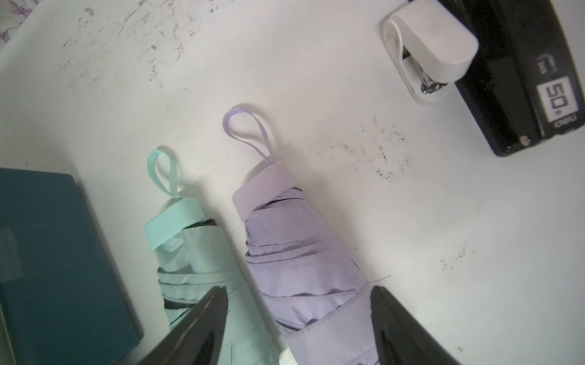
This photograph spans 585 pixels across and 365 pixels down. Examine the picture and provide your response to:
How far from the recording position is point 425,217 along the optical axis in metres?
0.150

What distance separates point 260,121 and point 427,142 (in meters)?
0.138

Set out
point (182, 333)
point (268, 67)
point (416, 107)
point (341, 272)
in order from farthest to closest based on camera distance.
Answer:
point (268, 67), point (416, 107), point (341, 272), point (182, 333)

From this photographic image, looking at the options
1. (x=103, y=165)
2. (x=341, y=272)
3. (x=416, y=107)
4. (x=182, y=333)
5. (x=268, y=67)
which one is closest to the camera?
(x=182, y=333)

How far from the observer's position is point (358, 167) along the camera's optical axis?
6.49 inches

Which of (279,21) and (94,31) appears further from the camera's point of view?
(94,31)

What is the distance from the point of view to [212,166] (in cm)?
20.1

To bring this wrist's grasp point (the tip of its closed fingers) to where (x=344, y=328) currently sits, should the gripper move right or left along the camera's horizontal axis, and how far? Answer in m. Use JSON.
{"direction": "right", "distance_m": 0.031}

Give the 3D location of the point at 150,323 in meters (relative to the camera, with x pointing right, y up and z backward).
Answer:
(-0.145, -0.134, -0.207)

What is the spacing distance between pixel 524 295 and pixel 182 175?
283mm

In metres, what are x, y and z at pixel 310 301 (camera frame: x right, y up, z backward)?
(0.011, -0.072, -0.133)

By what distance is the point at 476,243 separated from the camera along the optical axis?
141mm

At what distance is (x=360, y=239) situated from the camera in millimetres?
161

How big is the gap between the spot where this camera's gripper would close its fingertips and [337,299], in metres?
0.049

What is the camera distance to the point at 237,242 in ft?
0.617

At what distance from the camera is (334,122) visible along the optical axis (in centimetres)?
17.3

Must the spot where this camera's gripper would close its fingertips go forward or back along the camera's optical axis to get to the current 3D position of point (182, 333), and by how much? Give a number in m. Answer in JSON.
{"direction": "back", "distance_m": 0.027}

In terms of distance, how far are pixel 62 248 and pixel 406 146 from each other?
0.315 metres

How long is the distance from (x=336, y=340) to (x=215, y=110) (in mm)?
205

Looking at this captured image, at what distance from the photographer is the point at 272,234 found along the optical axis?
0.479 feet

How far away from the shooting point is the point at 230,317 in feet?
0.511

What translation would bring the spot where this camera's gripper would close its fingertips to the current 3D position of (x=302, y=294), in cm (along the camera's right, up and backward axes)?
(0.5, -1.9, -4.1)

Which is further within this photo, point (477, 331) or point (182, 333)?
point (477, 331)

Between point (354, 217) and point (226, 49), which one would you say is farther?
point (226, 49)

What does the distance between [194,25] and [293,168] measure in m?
0.185

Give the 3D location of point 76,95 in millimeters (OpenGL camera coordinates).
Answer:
(-276, 102, -260)

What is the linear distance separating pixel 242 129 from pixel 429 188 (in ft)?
0.535
